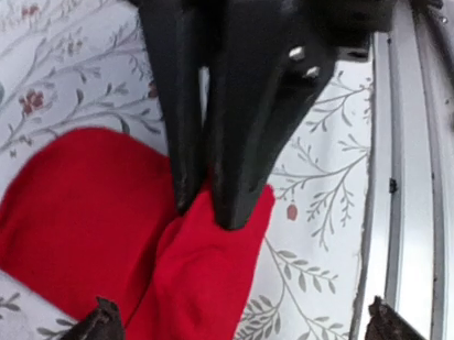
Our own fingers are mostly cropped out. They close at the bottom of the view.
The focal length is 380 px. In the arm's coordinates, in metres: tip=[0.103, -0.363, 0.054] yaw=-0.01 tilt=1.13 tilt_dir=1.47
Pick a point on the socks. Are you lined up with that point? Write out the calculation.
Socks: at (101, 230)
Where the gripper would land if it went straight down: (231, 334)
Error right in the image ≈ -0.049 m
Error up in the image ≈ 0.040 m
Image right, in the arm's axes = (cos(yaw), sin(yaw)) = (cos(-0.01), sin(-0.01)) = (1.000, -0.010)
Image up, in the arm's axes = (-sin(yaw), cos(yaw)) = (0.010, 1.000)
Move = error right · image right + error up · image up = -0.049 · (1.000, -0.010) + 0.040 · (0.010, 1.000) = (-0.049, 0.040) m
Goal = tip + move = (0.103, -0.363) + (-0.049, 0.040) = (0.054, -0.323) m
Length of the move = √((-0.049)² + 0.040²) = 0.063 m
Lined up (within 0.02 m)? 0.063 ≥ 0.02, so no
